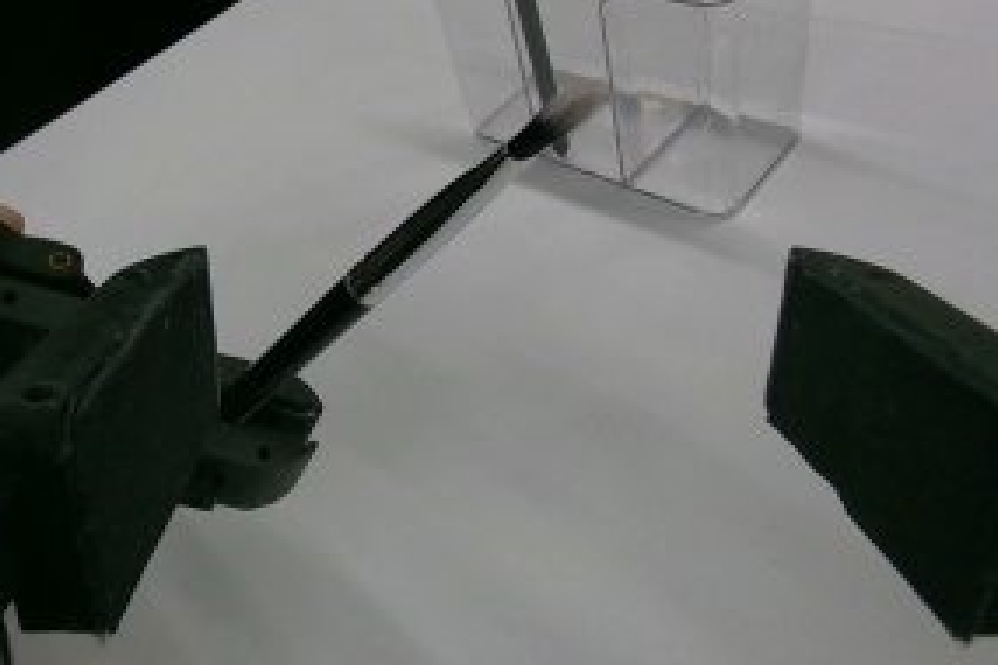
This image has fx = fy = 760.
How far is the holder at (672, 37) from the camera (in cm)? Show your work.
True span: about 13.3 cm
Edge pixels: (446, 31), (807, 41)
Span in the image = sqrt((807 - 446)^2 + (41 - 31)^2) = 361 px
Distance from the camera = focal length * true span / span in the image = 760 * 13.3 / 361 = 28.0 cm
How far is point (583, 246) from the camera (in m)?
0.282
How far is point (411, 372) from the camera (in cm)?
26.1
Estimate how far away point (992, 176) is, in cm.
25.4
